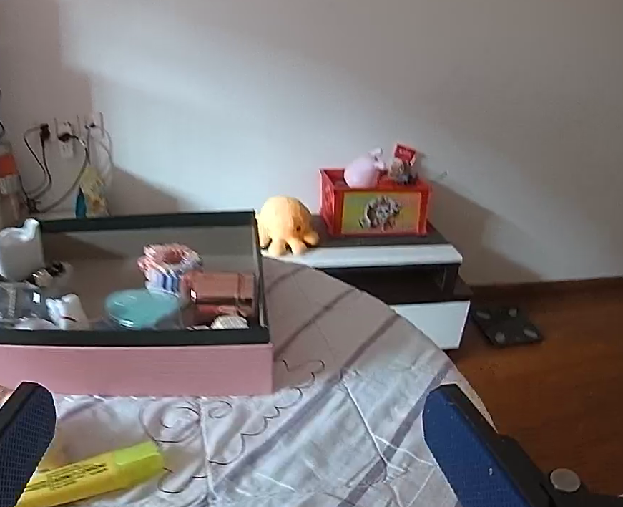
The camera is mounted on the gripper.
From the viewpoint of this photo, the low cabinet @ (387, 266) is 4 ft away.
Looking at pixel (373, 26) and pixel (535, 344), what sits nearer the lens is pixel (373, 26).
Comparing pixel (111, 0) with pixel (295, 486), the object at greater depth is pixel (111, 0).
Pixel (190, 495) and pixel (286, 134) differ in depth, and the closer of them is pixel (190, 495).
The actual distance between the low cabinet @ (387, 266) and pixel (111, 0) is close to 4 ft.
